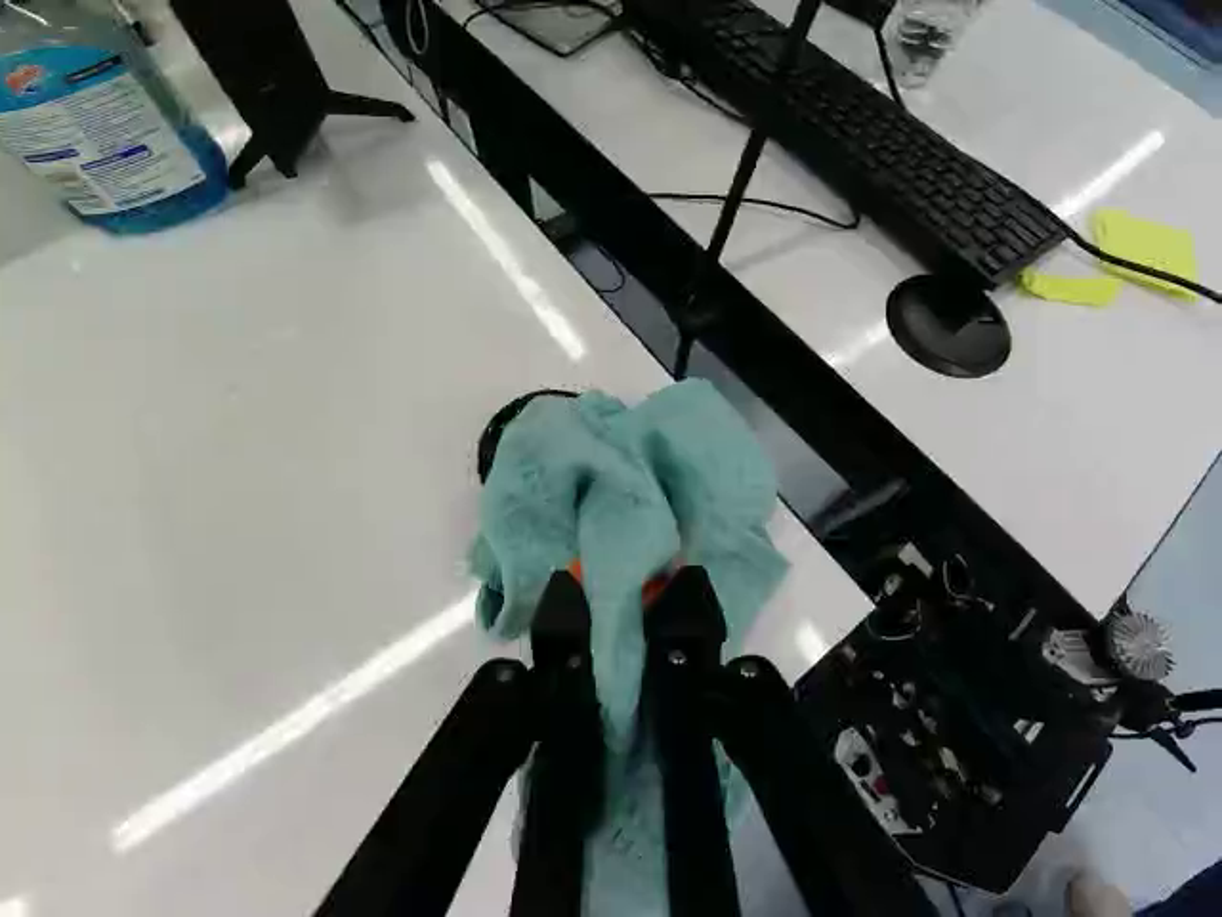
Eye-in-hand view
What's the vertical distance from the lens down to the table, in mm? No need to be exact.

The lens's height over the table is 258 millimeters.

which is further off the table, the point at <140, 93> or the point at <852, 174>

The one that's higher is the point at <140, 93>.

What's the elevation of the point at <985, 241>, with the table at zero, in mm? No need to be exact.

The point at <985, 241> is 31 millimeters above the table.

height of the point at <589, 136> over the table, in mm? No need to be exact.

Relative to the table, the height of the point at <589, 136> is 0 millimeters.

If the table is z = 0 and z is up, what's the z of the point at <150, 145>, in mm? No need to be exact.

Relative to the table, the height of the point at <150, 145> is 55 millimeters.

